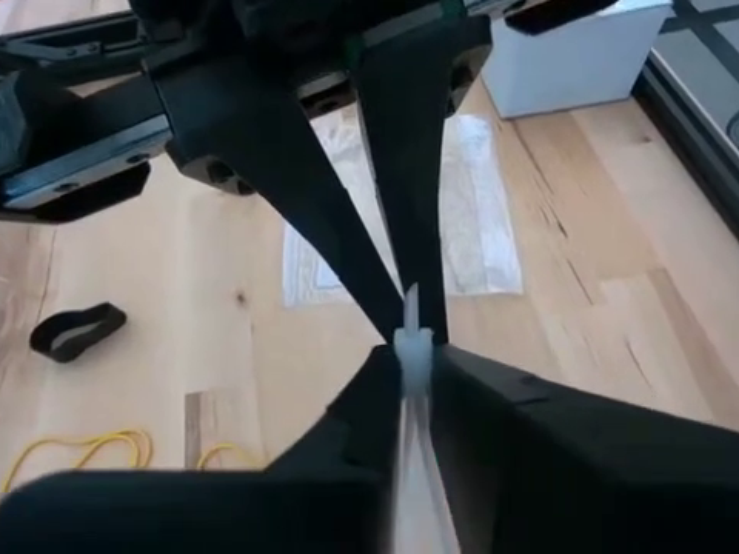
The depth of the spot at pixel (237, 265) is 13.5 in.
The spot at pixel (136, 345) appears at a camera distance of 12.4 in.
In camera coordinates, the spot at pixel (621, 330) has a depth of 11.7 in.
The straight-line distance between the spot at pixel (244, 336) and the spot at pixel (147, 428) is 3.0 in.
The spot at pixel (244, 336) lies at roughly 12.3 in from the camera.
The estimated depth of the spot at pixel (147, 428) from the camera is 11.3 in.
